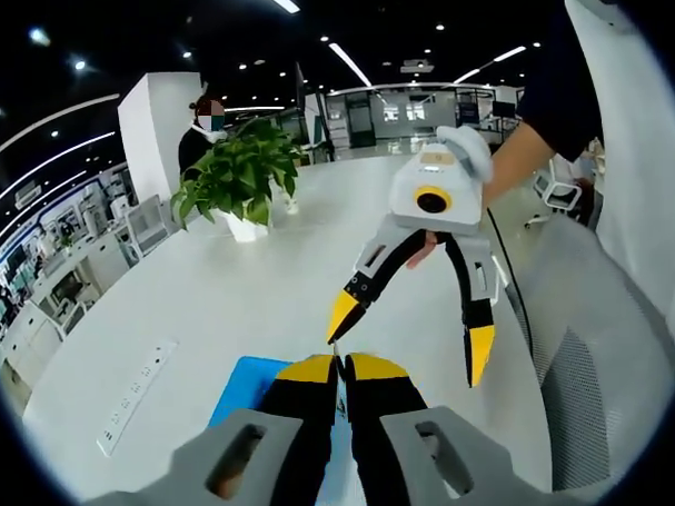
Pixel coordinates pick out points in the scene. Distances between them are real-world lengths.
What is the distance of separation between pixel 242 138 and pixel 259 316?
470mm

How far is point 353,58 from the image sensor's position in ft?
11.89

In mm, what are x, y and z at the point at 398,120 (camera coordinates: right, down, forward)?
(1563, -3384, 5189)

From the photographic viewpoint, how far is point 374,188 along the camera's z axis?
36.06 inches

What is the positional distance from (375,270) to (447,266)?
27.4 cm

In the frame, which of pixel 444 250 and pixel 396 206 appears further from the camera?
pixel 444 250

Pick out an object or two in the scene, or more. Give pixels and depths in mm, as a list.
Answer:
- plant [241,175]: 491 mm
- person [207,131]: 1170 mm

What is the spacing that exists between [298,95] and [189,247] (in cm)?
141.2

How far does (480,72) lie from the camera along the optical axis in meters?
3.74

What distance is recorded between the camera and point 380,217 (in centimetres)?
65.8

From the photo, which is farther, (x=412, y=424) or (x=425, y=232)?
(x=425, y=232)

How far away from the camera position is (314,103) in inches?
71.18

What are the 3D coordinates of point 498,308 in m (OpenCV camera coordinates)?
(0.252, 0.088, 0.298)

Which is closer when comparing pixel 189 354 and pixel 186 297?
pixel 189 354

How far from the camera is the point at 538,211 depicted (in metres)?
2.12

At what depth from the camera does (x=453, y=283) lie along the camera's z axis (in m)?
0.37

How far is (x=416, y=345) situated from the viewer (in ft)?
0.94

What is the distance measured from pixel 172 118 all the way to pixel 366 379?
11.540 feet
